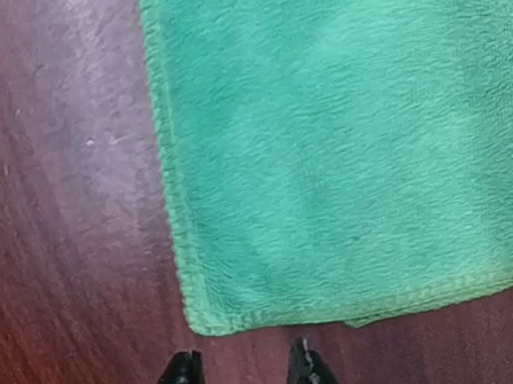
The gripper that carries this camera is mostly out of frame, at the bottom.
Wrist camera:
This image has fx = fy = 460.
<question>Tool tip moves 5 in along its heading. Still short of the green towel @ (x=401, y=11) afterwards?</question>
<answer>No</answer>
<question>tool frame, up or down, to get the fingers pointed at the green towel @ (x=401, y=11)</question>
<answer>Up</answer>
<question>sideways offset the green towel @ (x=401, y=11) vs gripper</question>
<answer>Right by 44 mm</answer>
